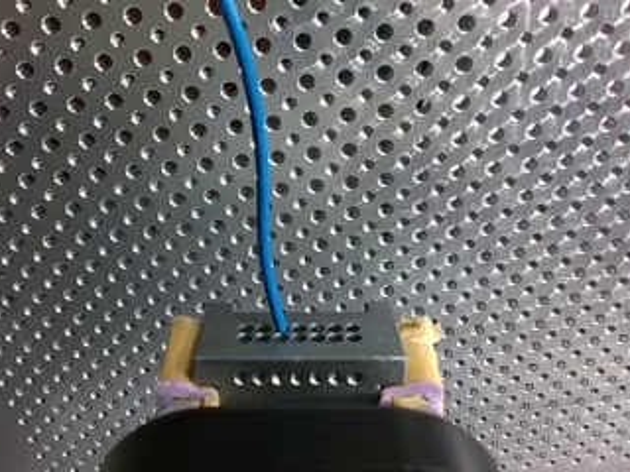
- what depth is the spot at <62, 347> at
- 39.3 cm.
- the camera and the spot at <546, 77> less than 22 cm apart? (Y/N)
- N.
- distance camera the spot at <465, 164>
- 33.7 cm.
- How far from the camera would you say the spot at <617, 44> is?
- 30.7 cm.
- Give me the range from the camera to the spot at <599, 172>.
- 34.5 cm.
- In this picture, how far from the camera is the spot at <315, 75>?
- 30.6 cm.
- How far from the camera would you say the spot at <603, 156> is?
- 34.4 cm.
